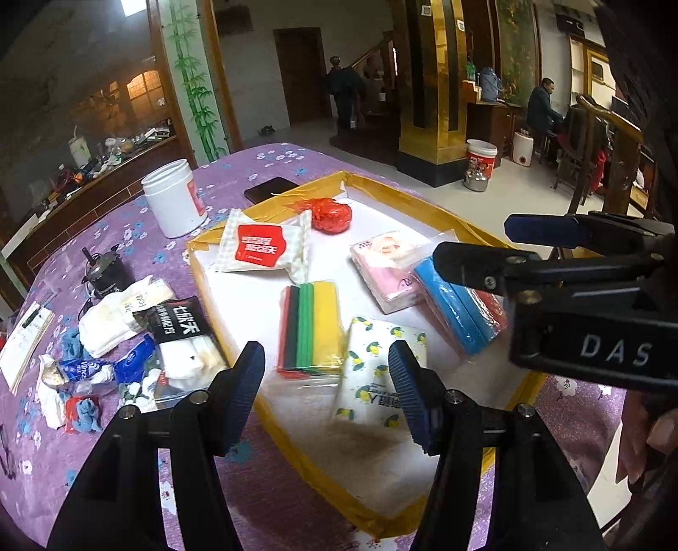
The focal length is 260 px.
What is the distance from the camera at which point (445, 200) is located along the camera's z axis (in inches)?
70.43

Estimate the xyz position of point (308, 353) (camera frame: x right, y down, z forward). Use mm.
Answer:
(-12, 52, 179)

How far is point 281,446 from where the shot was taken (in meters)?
0.114

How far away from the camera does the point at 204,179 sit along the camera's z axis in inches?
21.80

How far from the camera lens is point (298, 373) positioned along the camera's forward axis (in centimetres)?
17.4

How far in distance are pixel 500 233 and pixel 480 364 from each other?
170.5cm

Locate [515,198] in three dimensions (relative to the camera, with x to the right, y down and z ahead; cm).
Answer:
(166.8, -70.0, 177.6)

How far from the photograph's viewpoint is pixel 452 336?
6.79 inches

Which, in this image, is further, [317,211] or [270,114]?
[270,114]

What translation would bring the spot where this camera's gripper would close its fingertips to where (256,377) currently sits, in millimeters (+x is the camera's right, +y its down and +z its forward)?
(-29, 7, -27)

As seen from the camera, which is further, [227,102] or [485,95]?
[485,95]

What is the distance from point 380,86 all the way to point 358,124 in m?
0.830

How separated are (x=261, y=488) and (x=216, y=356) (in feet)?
0.334

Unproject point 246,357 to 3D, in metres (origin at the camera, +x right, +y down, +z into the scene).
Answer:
(-0.032, 0.032, 0.101)

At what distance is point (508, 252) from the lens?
0.084 m

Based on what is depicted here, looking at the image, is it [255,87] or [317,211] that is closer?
[317,211]

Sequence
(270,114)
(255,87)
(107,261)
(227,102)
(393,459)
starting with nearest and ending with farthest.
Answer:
1. (393,459)
2. (107,261)
3. (227,102)
4. (255,87)
5. (270,114)

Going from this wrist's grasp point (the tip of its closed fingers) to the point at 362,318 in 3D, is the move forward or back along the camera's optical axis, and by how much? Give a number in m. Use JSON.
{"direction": "forward", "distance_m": 0.042}

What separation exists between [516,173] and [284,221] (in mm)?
3043

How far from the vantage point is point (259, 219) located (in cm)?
31.0

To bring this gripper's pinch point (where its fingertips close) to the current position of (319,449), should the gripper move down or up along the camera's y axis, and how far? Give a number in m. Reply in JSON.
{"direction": "down", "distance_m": 0.075}

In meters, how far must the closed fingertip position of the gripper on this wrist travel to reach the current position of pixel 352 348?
0.031

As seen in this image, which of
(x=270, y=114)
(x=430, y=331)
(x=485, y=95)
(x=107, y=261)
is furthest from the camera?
(x=270, y=114)

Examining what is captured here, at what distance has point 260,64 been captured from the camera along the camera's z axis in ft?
10.694

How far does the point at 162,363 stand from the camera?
156 mm

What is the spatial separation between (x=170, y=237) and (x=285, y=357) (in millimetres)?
323

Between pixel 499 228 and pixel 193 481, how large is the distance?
1936mm
